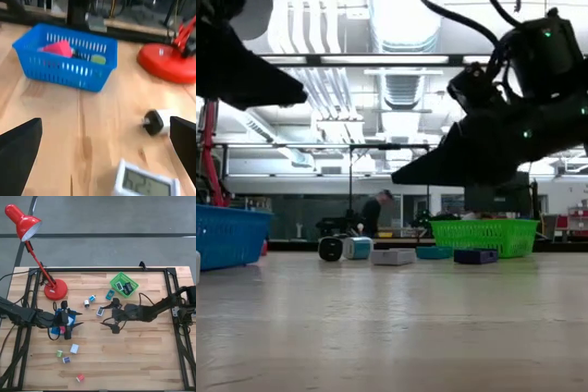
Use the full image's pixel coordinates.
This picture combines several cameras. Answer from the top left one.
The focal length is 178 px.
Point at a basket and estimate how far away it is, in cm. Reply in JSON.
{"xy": [67, 68], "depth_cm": 26.4}
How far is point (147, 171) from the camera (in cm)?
18.1
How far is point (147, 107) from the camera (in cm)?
28.7
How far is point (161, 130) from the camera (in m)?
0.228
